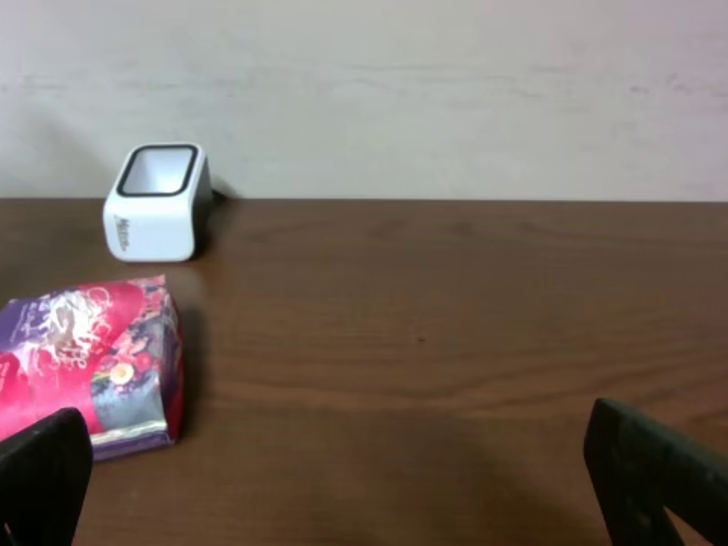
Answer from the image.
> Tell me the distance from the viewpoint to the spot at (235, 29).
Around 0.513 m.
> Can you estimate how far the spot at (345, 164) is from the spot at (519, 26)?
They're about 0.231 m apart.
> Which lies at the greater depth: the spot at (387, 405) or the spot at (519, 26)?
The spot at (519, 26), by depth.
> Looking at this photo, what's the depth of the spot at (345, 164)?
0.587 m or so.
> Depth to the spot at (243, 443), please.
I'd estimate 0.295 m.
